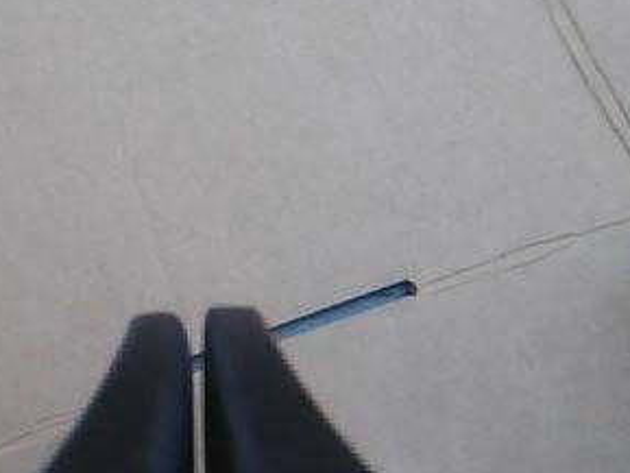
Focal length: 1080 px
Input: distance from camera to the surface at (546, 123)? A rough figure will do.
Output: 26 cm
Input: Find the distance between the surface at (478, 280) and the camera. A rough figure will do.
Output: 25 cm
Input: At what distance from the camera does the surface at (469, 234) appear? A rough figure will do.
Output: 25 cm
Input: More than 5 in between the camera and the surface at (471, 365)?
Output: yes
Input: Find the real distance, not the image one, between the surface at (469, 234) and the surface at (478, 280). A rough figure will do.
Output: 1 cm
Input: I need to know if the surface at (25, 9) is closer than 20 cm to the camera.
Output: no
